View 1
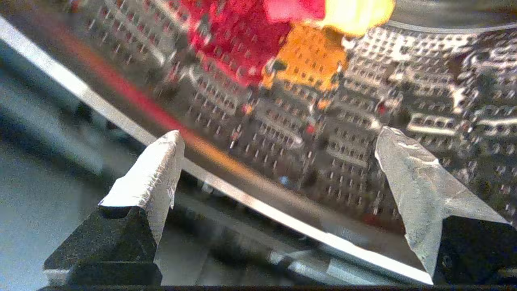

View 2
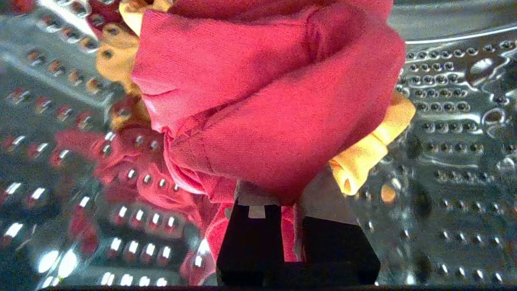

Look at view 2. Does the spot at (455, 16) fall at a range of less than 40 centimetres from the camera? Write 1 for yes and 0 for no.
1

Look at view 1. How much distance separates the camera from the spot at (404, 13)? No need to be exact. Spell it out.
Thirty-seven centimetres

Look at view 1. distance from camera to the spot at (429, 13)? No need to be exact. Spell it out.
Thirty-six centimetres

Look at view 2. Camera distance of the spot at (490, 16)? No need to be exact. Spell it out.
Twenty-four centimetres

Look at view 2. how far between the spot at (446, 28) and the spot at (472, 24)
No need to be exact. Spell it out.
Two centimetres

